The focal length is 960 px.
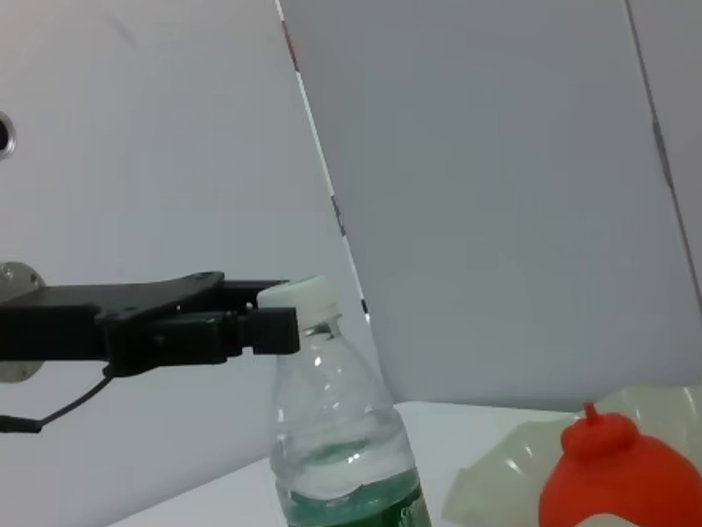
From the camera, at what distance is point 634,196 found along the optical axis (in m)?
0.69

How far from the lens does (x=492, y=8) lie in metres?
0.75

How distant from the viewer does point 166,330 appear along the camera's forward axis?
394 millimetres

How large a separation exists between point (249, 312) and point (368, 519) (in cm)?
9.7

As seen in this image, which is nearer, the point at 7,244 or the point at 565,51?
the point at 565,51

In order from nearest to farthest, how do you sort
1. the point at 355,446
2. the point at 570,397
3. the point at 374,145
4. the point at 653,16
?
the point at 355,446, the point at 653,16, the point at 570,397, the point at 374,145

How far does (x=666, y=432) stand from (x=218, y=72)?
564mm

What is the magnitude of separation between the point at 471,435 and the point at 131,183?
1.244 feet

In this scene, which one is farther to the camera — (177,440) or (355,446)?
(177,440)

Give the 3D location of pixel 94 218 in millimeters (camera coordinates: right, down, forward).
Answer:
(-227, -39, 865)

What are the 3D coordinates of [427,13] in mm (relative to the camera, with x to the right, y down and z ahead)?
(64, -208, 811)

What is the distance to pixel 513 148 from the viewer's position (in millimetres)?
775

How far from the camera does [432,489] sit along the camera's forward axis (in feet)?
2.28

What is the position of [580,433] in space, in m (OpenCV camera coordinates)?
(0.114, 0.085, 0.475)

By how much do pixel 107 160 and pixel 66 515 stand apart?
1.030 ft

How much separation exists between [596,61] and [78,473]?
0.55m

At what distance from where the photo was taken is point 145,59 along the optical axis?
0.90 metres

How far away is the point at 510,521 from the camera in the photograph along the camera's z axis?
500 millimetres

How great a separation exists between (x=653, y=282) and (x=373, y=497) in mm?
389

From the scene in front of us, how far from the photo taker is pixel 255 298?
41.0 centimetres

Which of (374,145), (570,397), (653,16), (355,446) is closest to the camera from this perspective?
(355,446)

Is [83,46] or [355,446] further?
[83,46]

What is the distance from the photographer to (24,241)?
0.83 metres
